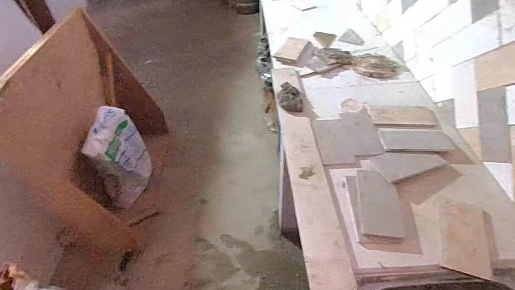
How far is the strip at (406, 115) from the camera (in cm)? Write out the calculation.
Edge pixels: (369, 115), (434, 115)
Actual size ≈ 22.6 cm
Size in the image = 434 - 369 = 65 px
Focal length ≈ 310 px
Distance from the camera = focal length * actual size / size in the image = 310 * 22.6 / 65 = 107.8 cm
